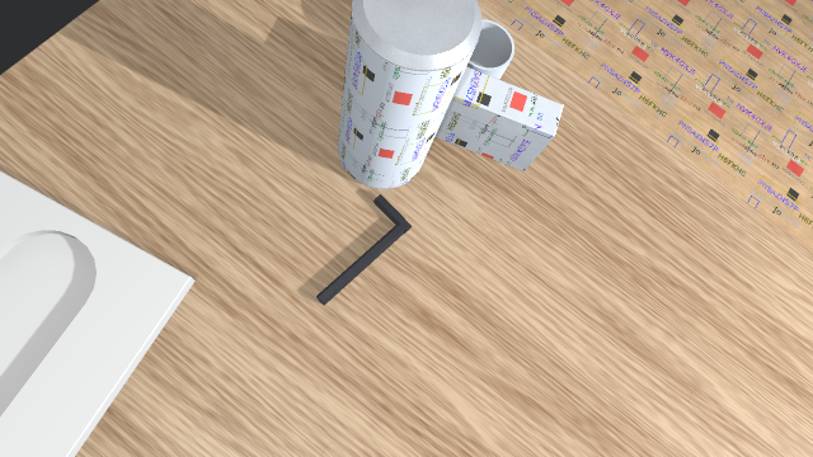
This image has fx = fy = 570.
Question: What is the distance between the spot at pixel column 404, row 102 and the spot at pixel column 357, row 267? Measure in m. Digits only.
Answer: 0.11

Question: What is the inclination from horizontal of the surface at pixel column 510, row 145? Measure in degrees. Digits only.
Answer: 90

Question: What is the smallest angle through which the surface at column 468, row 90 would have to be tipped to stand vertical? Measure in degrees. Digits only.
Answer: 90

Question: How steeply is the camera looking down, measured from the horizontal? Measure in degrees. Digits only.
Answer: 70

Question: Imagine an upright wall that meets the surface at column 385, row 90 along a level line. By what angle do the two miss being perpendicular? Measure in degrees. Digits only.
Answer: 90

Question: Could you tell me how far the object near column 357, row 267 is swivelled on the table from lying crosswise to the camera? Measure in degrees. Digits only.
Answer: 45

